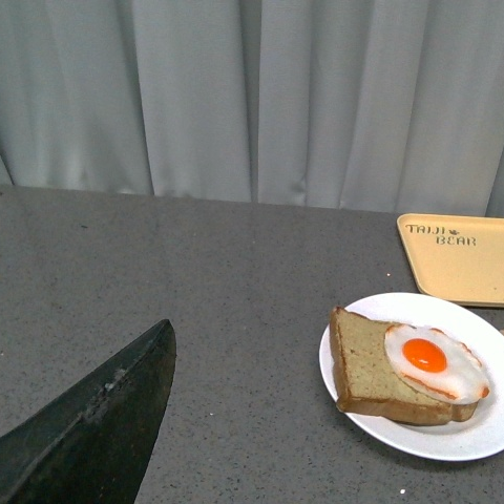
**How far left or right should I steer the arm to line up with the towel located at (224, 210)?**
No towel in view, so I can't say.

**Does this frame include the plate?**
yes

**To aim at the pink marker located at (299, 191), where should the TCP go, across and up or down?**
I can't answer that: there isn't a pink marker in the photo.

